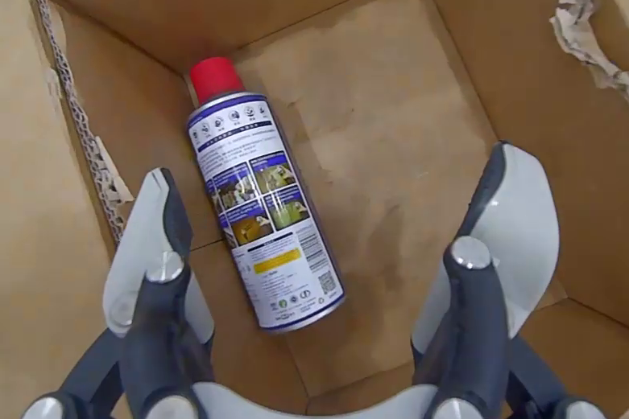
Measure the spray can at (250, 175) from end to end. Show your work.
Real size: about 19.4 cm
Endpoints: (204, 60), (309, 324)
Size in pixels = sqrt((309 - 204)^2 + (324 - 60)^2) = 284 px
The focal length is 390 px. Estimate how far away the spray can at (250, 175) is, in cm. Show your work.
Distance = focal length * real size / size in pixels = 390 * 19.4 / 284 = 26.6 cm
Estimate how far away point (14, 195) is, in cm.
16.1
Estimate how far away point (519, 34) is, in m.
0.214
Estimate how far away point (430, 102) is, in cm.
30.8
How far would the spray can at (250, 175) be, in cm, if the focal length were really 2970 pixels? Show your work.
Distance = focal length * real size / size in pixels = 2970 * 19.4 / 284 = 202.9 cm
